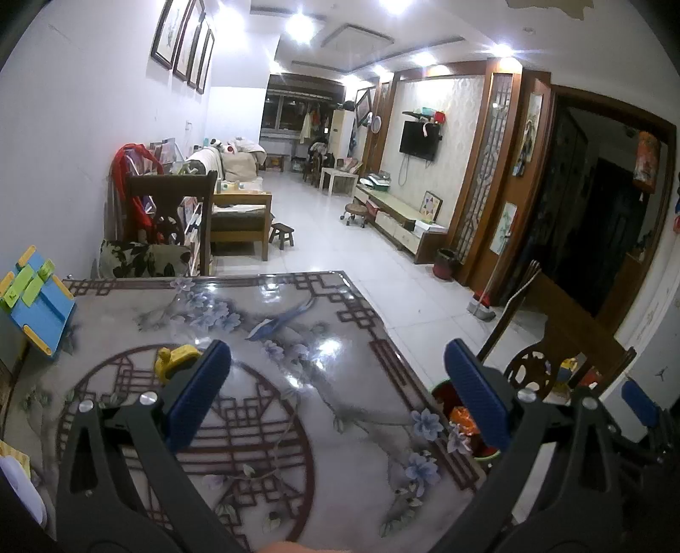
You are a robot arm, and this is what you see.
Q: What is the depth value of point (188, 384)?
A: 0.08 metres
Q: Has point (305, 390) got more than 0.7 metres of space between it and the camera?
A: no
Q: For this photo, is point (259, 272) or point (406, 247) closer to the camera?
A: point (259, 272)
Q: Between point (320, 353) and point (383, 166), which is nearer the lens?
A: point (320, 353)
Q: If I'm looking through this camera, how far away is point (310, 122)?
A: 5.46 metres
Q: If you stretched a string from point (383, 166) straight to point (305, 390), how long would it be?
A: 4.15 metres
